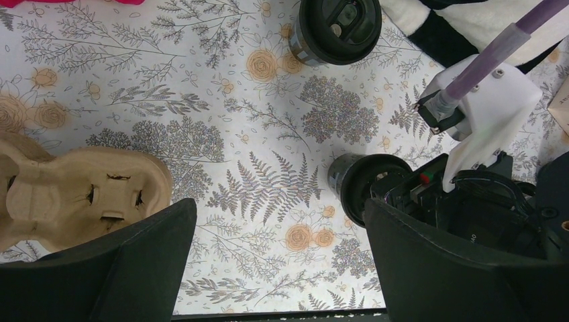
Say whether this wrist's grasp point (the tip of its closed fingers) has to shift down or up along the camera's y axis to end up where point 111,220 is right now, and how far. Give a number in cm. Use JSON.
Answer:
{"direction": "down", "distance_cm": 4.1}

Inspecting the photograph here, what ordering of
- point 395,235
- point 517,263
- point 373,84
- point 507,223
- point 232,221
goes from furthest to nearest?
point 373,84 → point 232,221 → point 507,223 → point 395,235 → point 517,263

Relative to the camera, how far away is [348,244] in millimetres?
438

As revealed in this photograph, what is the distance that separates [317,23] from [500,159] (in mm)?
191

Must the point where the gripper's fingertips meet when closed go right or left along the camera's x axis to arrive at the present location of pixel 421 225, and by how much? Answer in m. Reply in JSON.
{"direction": "right", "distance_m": 0.050}

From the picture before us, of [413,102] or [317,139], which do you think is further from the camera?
[413,102]

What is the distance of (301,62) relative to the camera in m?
0.378

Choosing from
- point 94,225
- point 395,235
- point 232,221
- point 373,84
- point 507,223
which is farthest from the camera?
point 373,84

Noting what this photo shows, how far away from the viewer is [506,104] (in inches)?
6.30

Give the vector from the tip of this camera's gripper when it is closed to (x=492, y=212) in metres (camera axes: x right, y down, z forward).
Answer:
(0.132, 0.012, 0.030)

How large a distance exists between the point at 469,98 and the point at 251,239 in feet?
1.009

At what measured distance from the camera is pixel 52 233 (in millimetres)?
258

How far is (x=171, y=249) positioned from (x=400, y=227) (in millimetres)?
89

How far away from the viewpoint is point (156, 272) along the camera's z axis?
0.102 metres

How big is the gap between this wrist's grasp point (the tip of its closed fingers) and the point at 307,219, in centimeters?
27.2

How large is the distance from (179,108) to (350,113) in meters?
0.229

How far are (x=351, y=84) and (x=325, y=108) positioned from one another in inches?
2.10

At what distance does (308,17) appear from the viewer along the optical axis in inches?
10.85

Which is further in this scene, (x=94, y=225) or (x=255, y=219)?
(x=255, y=219)

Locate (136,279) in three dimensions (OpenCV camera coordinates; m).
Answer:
(-0.046, 0.036, 0.088)

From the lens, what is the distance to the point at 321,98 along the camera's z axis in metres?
0.394

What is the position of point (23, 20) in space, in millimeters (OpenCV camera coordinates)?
(-264, -145, 288)

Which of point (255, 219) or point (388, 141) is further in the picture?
point (388, 141)

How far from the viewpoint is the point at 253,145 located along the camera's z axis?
14.77 inches

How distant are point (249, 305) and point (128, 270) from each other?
14.19 inches

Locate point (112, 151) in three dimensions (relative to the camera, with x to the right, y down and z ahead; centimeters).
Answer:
(-16.1, -1.2, 26.6)

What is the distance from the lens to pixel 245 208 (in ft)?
1.256
